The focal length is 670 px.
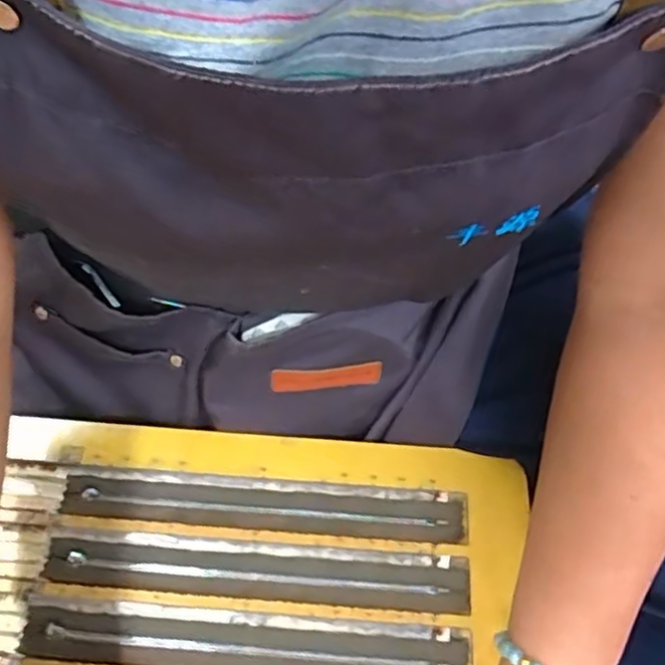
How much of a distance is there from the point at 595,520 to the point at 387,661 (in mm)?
156

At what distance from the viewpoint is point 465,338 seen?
42.9cm

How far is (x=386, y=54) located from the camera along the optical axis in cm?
21.9

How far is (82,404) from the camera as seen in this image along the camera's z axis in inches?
18.61

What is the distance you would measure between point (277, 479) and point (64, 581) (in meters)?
0.142

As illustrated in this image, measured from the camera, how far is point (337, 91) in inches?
7.36

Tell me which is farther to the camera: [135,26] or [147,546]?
[147,546]

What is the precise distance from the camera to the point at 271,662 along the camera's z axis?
385 mm

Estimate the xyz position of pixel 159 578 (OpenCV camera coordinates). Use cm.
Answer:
(-10.6, 15.0, 40.8)

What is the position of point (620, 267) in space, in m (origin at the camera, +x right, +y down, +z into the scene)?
(0.136, -0.031, 0.316)

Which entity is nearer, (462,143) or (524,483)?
(462,143)

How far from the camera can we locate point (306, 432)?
459 mm

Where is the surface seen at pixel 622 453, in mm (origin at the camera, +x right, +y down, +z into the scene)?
(134, 56, 310)

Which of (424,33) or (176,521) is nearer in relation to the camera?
(424,33)

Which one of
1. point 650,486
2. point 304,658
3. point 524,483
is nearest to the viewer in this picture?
point 650,486

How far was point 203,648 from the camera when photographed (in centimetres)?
38.7

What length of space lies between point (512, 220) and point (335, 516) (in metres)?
0.243

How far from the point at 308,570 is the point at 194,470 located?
0.099m

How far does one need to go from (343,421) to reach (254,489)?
0.243ft

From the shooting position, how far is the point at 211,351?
1.348ft

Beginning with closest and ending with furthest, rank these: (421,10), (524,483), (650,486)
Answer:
(421,10), (650,486), (524,483)

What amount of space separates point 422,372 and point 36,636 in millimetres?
279

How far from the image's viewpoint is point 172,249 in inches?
11.48
